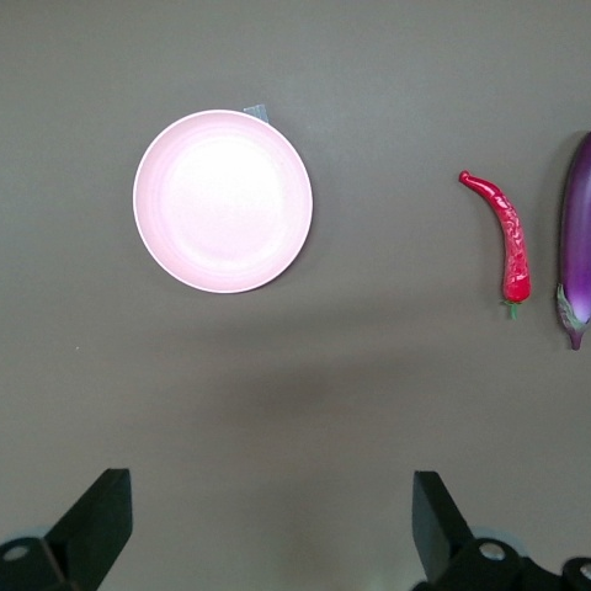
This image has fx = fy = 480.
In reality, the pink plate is 19.6 centimetres wide.
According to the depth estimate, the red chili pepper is 53.7 centimetres from the camera.
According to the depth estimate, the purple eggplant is 50.3 centimetres from the camera.
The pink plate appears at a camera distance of 53.3 centimetres.
